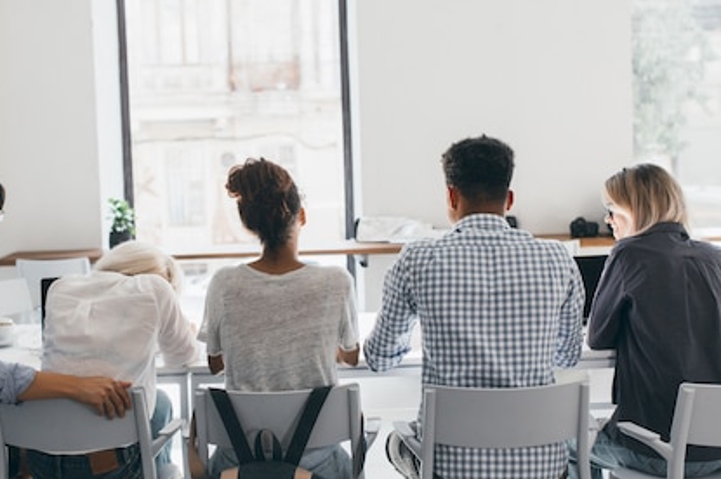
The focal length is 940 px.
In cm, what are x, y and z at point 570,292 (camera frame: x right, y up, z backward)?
(48, -12, -217)

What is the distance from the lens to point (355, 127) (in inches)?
205

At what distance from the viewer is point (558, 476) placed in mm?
2135

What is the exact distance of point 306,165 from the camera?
17.8 feet

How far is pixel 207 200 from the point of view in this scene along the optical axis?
542 cm

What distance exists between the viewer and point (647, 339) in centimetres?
227

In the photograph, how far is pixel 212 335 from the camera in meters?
2.13

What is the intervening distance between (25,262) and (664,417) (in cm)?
296

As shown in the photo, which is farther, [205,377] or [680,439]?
[205,377]

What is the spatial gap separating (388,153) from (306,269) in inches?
114

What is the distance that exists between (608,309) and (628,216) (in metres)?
0.28

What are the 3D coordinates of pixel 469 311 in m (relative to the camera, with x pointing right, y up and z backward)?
(0.24, -0.16, -2.05)

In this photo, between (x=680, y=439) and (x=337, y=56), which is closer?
(x=680, y=439)

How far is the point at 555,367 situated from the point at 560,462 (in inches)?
9.3

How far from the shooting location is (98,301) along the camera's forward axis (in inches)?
83.0

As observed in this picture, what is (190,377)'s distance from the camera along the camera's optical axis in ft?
8.11

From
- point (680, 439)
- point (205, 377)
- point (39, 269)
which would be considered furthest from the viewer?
point (39, 269)

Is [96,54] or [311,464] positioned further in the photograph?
[96,54]

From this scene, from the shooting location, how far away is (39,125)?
4855 millimetres

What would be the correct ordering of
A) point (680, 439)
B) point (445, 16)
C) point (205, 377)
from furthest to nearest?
point (445, 16), point (205, 377), point (680, 439)

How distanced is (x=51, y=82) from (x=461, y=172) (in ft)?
10.9

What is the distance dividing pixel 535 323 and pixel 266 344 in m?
0.59

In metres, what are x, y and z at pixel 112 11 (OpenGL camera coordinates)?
(-1.40, 1.29, -5.20)
